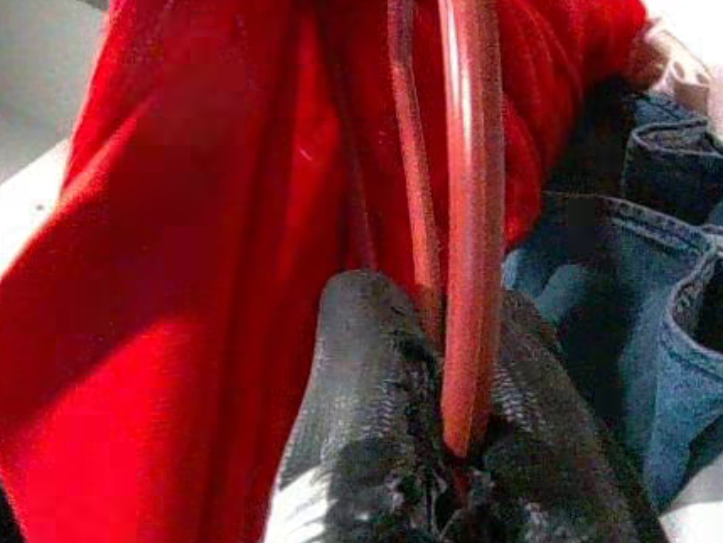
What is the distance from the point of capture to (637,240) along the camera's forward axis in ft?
0.85

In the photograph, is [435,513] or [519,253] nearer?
[435,513]

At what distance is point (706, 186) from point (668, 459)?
0.11m

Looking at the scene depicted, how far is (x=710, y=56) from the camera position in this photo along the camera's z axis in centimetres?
38.2

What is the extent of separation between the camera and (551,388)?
0.219ft

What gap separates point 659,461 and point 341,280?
0.21m

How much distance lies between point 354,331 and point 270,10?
0.11 meters

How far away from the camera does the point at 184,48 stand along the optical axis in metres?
0.14

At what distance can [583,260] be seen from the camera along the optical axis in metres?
0.27

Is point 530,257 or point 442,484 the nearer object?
point 442,484

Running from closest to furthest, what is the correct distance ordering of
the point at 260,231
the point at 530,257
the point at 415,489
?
1. the point at 415,489
2. the point at 260,231
3. the point at 530,257

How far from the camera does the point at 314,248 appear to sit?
15.4cm

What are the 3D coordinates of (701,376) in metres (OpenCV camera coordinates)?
(0.114, 0.035, 0.226)

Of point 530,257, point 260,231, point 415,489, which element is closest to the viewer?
point 415,489

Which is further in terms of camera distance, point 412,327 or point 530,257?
point 530,257

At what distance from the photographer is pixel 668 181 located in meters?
0.28

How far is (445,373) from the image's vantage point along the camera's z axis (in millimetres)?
65

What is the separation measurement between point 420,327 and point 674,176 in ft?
0.81

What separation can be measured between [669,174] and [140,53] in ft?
0.75

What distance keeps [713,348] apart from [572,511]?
0.21 m

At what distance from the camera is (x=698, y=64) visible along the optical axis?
14.63 inches

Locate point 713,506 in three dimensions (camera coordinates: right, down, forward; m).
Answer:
(0.118, 0.078, 0.227)

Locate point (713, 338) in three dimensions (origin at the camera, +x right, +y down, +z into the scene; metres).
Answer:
(0.126, 0.024, 0.240)
